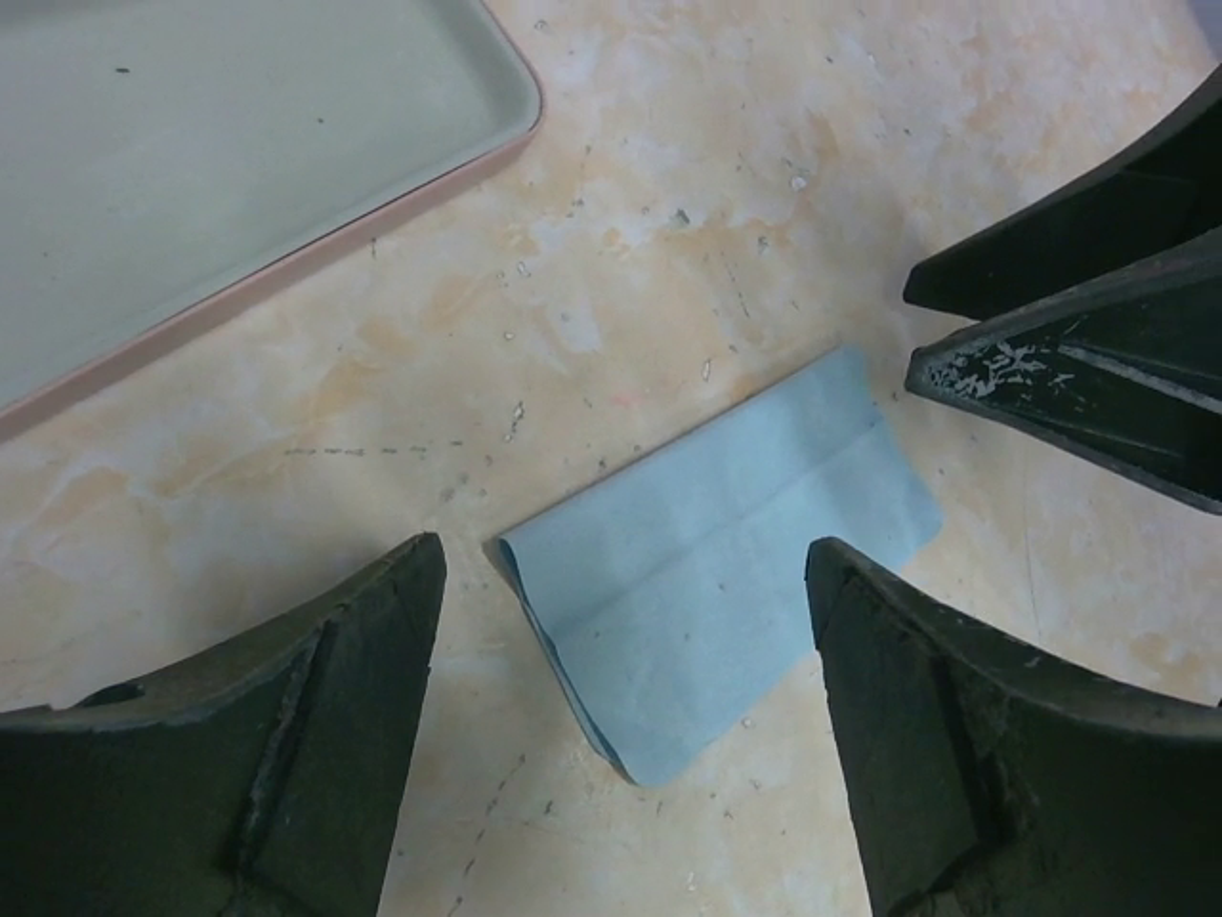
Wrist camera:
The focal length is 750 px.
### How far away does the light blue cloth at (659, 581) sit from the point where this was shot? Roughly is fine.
I'd estimate 189 millimetres.

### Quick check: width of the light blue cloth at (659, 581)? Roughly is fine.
I'd put it at 69 millimetres.

